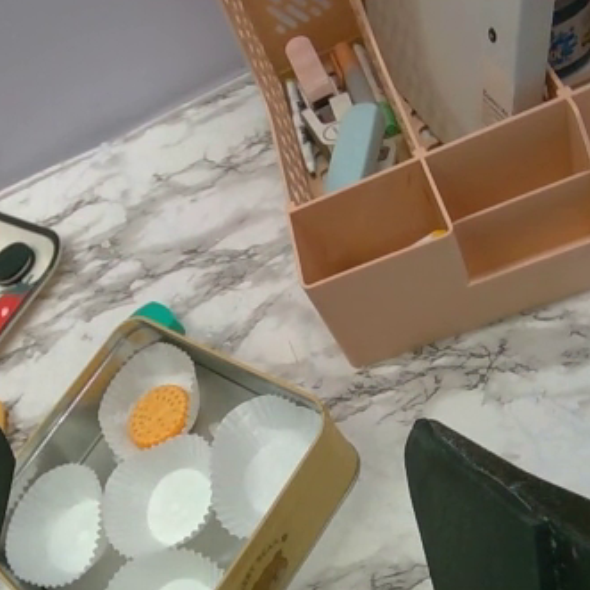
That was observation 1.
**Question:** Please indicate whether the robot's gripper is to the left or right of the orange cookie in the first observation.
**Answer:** right

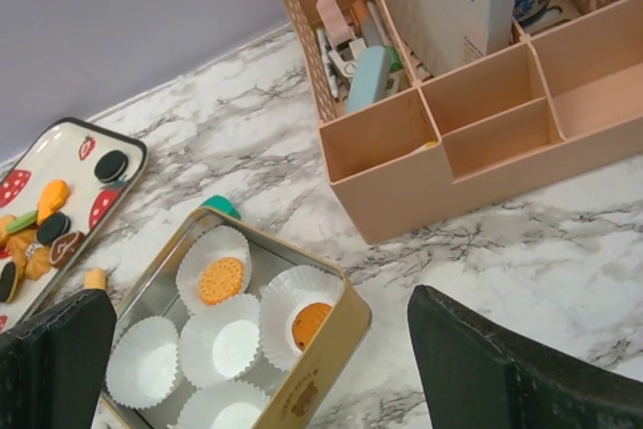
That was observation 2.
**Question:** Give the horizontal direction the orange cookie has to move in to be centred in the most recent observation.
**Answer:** right

